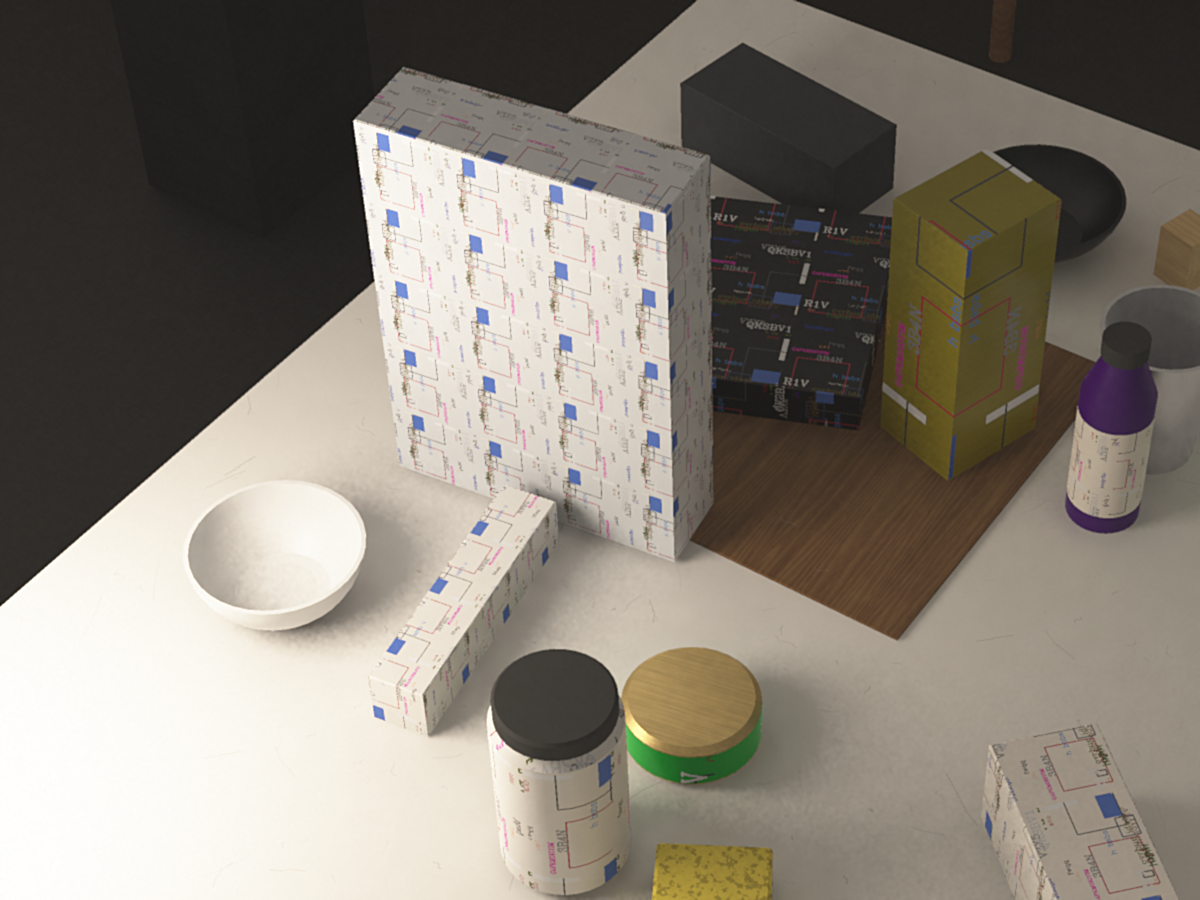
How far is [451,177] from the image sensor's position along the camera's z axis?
1492 millimetres

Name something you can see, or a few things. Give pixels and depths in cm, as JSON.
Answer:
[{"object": "bowl", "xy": [275, 553], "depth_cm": 165.0}, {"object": "box", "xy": [787, 133], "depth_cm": 185.2}]

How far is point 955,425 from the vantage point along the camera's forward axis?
1.641 metres

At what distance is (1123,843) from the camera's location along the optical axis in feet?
4.541

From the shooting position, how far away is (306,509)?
5.400 ft

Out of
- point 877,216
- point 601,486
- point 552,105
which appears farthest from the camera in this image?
point 552,105

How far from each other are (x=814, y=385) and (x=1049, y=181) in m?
0.301

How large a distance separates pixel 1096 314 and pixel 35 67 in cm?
190.8

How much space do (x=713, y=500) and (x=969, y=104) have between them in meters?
0.475

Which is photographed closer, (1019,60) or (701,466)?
(701,466)

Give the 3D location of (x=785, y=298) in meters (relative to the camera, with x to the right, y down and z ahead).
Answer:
(0.130, -0.106, 1.764)

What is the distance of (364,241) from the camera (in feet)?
9.929

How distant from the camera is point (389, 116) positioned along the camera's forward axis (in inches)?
59.07

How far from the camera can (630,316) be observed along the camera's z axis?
149.8 centimetres

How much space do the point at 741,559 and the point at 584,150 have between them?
312 mm

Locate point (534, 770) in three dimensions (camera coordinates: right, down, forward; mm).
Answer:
(-36, 174, 1372)

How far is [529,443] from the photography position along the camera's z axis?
1.623 m

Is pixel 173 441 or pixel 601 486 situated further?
pixel 173 441
